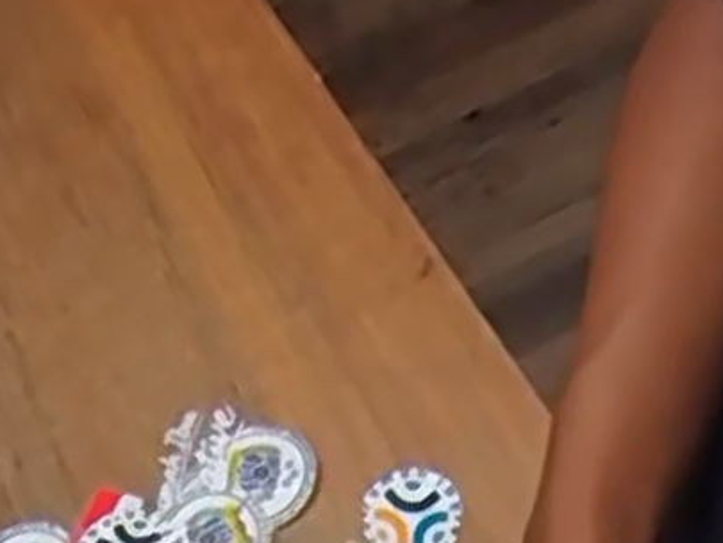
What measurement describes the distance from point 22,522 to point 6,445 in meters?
0.05

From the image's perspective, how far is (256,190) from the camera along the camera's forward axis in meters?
0.90

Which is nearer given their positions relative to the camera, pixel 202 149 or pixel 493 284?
pixel 202 149

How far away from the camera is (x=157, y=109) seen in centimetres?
93.4

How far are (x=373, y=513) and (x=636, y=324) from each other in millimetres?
334

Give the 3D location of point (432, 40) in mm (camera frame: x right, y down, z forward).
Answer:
(97, -315, 1934)

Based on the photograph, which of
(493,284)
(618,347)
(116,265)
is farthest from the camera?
(493,284)

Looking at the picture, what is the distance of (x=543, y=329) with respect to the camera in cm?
166.5

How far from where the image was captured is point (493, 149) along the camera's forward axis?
1.83 meters

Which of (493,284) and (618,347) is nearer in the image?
(618,347)

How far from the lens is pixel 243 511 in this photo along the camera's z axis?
30.53 inches

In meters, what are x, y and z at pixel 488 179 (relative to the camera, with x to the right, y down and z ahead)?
(0.160, -0.116, 1.799)

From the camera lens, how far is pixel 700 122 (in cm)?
49.5

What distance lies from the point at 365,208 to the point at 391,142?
966 mm

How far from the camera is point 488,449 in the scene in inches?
31.17

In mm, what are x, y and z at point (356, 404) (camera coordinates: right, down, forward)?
(-3, 75, 800)

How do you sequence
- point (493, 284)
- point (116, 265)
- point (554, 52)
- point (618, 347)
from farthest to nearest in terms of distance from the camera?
1. point (554, 52)
2. point (493, 284)
3. point (116, 265)
4. point (618, 347)

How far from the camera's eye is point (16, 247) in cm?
88.6

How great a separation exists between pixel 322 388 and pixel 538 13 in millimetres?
1234

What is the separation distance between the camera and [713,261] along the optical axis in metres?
0.48

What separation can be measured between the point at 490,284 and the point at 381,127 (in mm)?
277

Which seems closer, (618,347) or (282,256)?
(618,347)

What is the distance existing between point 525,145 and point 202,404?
3.551 ft
